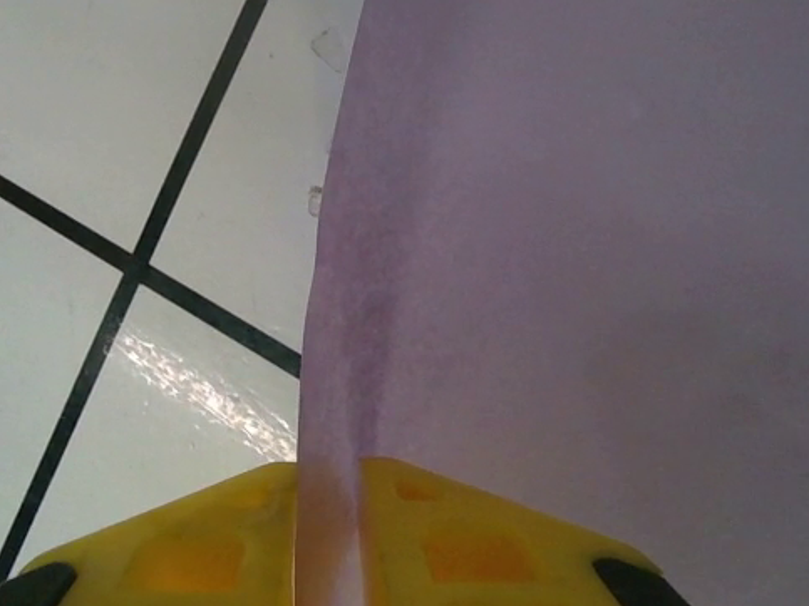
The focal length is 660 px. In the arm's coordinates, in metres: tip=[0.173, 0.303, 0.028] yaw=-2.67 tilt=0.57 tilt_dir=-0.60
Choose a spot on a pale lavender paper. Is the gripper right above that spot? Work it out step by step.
Pale lavender paper: at (580, 310)
Spot straight below the gripper: (355, 466)
Offset right in the picture ~ 0.035 m
Offset up in the picture ~ 0.025 m
Picture right, in the arm's axes = (cos(yaw), sin(yaw)) = (cos(-2.67), sin(-2.67)) = (-0.891, -0.454)
Picture up, in the arm's axes = (-sin(yaw), cos(yaw)) = (0.454, -0.891)
Move = offset right * picture right + offset up * picture up = 0.035 * (-0.891, -0.454) + 0.025 * (0.454, -0.891) = (-0.020, -0.038) m
Goal = tip + move = (0.173, 0.303) + (-0.020, -0.038) = (0.153, 0.265) m
Distance to move = sqrt((-0.020)**2 + (-0.038)**2) = 0.043 m
Lined up (within 0.02 m)? 0.043 >= 0.02, so no
